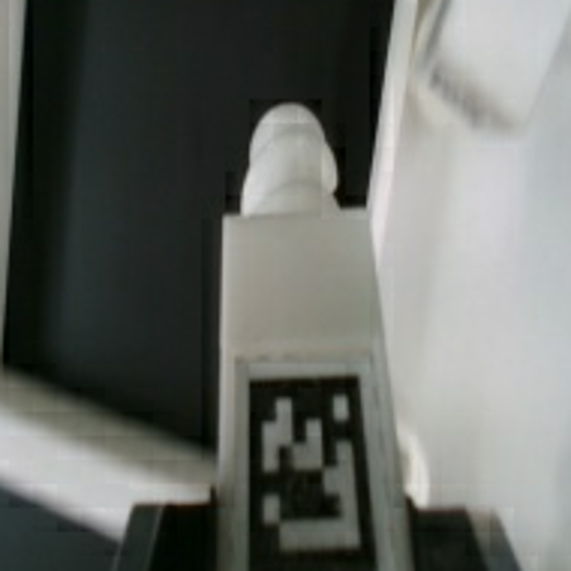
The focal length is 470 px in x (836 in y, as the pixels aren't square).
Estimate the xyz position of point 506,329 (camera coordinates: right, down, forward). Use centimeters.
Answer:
(10.8, 1.2, 23.5)

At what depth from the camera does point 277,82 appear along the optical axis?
0.787ft

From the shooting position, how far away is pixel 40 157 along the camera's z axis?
0.836ft

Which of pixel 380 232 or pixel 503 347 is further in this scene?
pixel 503 347

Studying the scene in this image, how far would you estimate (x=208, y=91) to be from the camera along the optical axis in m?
0.244

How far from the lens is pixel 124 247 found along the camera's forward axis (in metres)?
0.254

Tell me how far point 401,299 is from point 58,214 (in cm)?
18.3

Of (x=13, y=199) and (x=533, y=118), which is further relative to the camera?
(x=13, y=199)

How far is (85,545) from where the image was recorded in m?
0.269

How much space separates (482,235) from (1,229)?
249mm

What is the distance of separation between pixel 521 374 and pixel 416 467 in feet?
0.194

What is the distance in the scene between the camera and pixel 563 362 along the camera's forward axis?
0.234 meters

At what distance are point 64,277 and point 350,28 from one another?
16.9cm

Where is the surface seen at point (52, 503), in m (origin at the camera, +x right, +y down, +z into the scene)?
(-0.132, 0.070, 0.269)

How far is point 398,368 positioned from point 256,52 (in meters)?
0.115

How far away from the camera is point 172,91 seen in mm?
245

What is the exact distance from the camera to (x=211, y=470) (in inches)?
9.97

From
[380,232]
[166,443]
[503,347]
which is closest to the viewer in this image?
[380,232]

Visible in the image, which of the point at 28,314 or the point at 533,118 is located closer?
the point at 533,118

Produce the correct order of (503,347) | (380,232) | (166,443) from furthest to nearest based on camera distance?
(166,443), (503,347), (380,232)

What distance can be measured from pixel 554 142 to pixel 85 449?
243 millimetres

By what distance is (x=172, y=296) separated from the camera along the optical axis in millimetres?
253

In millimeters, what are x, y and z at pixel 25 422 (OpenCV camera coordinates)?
(-133, 39, 241)
